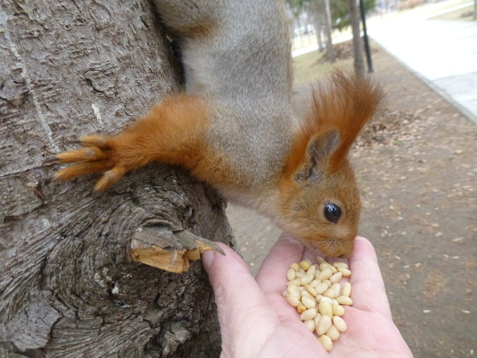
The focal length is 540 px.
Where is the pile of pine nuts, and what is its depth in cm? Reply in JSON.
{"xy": [320, 297], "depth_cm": 32.9}
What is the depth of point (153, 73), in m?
0.287
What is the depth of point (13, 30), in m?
0.230
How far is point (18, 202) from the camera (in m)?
0.232
